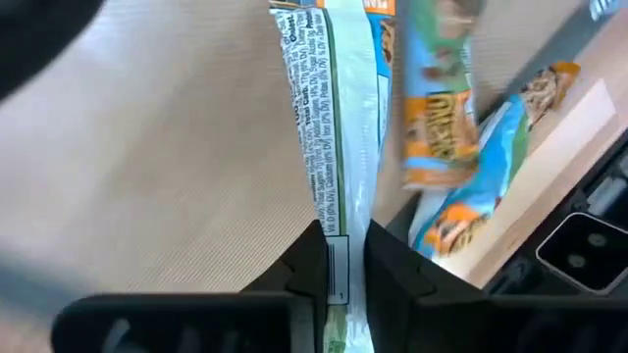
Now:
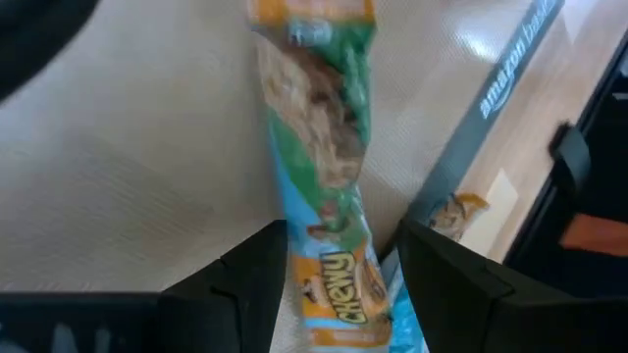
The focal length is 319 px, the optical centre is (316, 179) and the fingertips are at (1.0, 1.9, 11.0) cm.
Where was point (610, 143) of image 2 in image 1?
out of view
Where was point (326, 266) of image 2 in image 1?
[430, 105]
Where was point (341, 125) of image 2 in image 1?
out of view
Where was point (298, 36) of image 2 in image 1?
out of view
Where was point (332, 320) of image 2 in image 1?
[427, 158]
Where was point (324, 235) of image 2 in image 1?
[434, 78]
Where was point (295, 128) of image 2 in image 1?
out of view
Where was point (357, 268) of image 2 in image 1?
[457, 109]
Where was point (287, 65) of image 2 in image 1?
out of view
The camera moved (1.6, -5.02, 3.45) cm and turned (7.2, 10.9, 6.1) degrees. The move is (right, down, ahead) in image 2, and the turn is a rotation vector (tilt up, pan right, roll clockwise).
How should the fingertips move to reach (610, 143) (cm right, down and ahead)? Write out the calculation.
Same point in image 1: out of view, so can't triangulate
Estimated depth ≈ 24.2 cm
Right of the camera ≈ 22.7 cm
Down from the camera ≈ -2.8 cm
Offset = (right, down, depth) - fingertips = (22.7, -2.8, 24.2) - (1.0, 1.9, 11.0) = (21.7, -4.7, 13.2) cm
Between the fingers? no
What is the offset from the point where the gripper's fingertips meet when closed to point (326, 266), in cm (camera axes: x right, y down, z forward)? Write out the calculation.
Same point in image 1: (430, 105)
Lens distortion: small
With the camera's turn undone = (430, 105) rotated by (-7.2, -10.9, -6.1) degrees = (358, 141)
Parallax in y = 141 - 266 = -125 px
Pixels from centre = 141 - 179 = -38 px
Depth = (focal length · move down - pixels from centre · move ahead) / parallax = (319 · (-5.02) - (-38) · 3.45) / (-125) = (-1601.38 - (-131.1)) / (-125) = -1470.28 / (-125) = 11.8 cm
Right of the camera = (x - centre x) · depth / focal length = (326 - 316) · 11.8 / 319 = 0.4 cm
Down from the camera = (y - centre y) · depth / focal length = (266 - 179) · 11.8 / 319 = 3.2 cm
Offset = (right, down, depth) - fingertips = (0.4, 3.2, 11.8) - (1.0, 1.9, 11.0) = (-0.6, 1.3, 0.8) cm
Between the fingers? maybe
